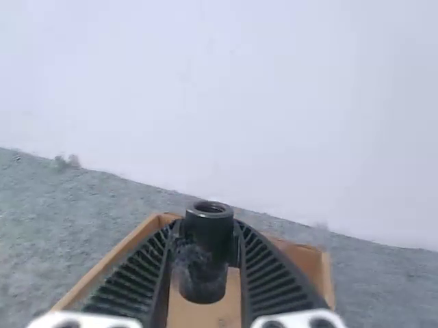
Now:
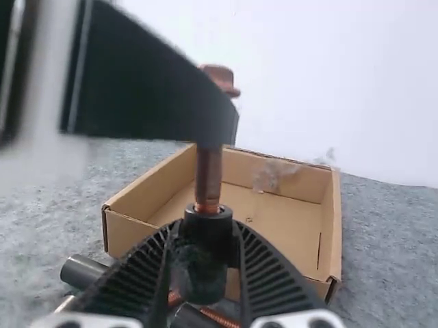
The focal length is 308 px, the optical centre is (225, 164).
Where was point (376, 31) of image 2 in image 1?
[360, 83]
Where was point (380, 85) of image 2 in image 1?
[367, 140]
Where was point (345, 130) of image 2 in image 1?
[331, 187]
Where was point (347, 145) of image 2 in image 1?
[333, 203]
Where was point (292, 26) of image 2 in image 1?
[268, 75]
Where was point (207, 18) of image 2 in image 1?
[175, 64]
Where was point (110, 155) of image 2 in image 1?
[59, 224]
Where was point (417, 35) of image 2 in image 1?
[405, 87]
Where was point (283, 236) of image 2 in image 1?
out of view
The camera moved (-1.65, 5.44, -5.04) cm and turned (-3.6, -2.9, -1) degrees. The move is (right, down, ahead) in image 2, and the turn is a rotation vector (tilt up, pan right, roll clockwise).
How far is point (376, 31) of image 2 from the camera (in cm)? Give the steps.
In image 1: (360, 83)
Lens distortion: small
With the camera's turn undone = (360, 83) rotated by (3.6, 2.9, 1) degrees = (383, 62)
Parallax in y = 62 − 31 = 31 px
Pixels from centre = 62 − 164 = -102 px
Depth = (focal length × move down − pixels from centre × move ahead) / parallax = (308 × 5.44 − (-102) × (-5.04)) / 31 = (1675.52 − 514.08) / 31 = 1161.44 / 31 = 37.5 cm
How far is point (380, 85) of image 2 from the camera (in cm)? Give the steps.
In image 1: (367, 140)
Lens distortion: small
With the camera's turn undone = (367, 140) rotated by (3.6, 2.9, 1) degrees = (388, 122)
Parallax in y = 122 − 85 = 37 px
Pixels from centre = 122 − 164 = -42 px
Depth = (focal length × move down − pixels from centre × move ahead) / parallax = (308 × 5.44 − (-42) × (-5.04)) / 37 = (1675.52 − 211.68) / 37 = 1463.84 / 37 = 39.6 cm
